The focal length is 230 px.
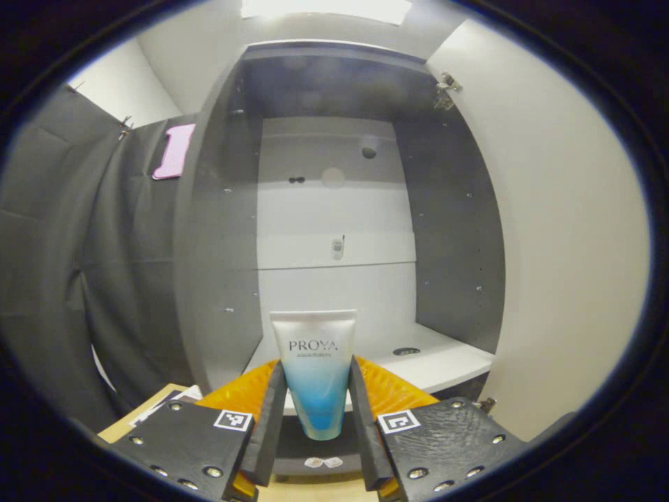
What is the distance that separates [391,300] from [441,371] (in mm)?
217

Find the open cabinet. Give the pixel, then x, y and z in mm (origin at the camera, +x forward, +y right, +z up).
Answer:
[332,209], at (437, -3, 94)

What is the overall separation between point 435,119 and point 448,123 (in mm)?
45

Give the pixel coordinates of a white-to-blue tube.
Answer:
(316, 369)

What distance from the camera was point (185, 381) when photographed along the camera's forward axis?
1.766 ft

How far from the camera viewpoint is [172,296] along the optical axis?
573mm

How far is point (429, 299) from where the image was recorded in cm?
41.4

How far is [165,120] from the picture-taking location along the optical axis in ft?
2.061

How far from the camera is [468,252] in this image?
0.998ft

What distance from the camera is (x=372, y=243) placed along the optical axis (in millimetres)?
445

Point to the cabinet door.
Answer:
(562, 244)

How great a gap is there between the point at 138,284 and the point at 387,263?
79.7 cm

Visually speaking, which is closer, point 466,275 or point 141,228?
point 466,275

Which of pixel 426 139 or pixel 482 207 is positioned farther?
pixel 426 139

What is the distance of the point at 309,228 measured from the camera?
1.396 feet

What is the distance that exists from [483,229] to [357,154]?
1.083 feet

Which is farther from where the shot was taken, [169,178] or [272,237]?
[169,178]

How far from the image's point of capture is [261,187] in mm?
409

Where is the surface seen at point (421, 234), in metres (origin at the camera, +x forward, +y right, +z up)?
(0.445, 0.184, 0.039)

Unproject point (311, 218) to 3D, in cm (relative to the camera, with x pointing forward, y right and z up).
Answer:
(42.8, -4.4, 7.2)
